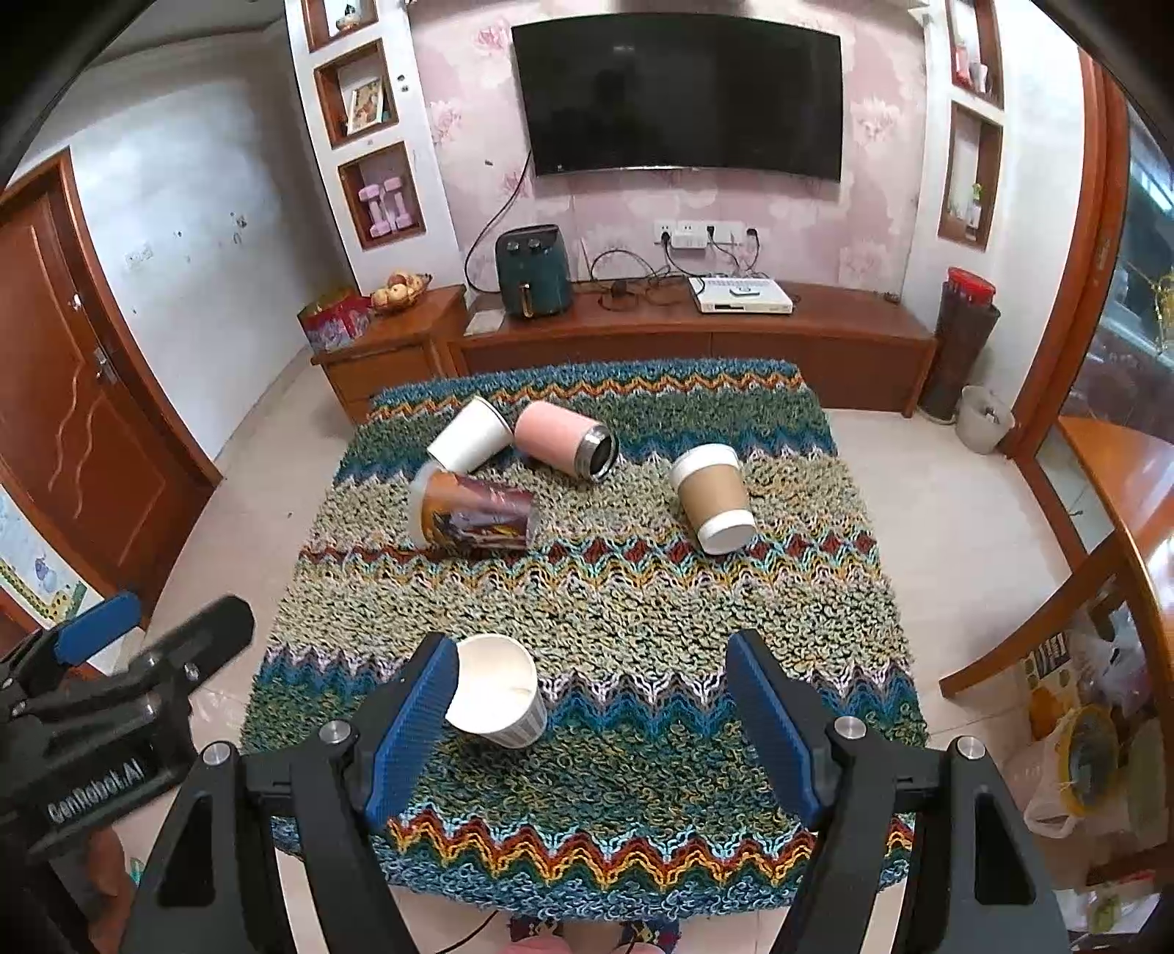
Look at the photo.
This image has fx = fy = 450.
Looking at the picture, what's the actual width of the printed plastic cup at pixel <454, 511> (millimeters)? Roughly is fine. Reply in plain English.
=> Edge to edge, the printed plastic cup at pixel <454, 511> spans 74mm.
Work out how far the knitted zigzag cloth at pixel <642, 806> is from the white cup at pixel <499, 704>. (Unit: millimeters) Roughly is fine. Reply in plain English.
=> The segment joining the knitted zigzag cloth at pixel <642, 806> and the white cup at pixel <499, 704> has a length of 136mm.
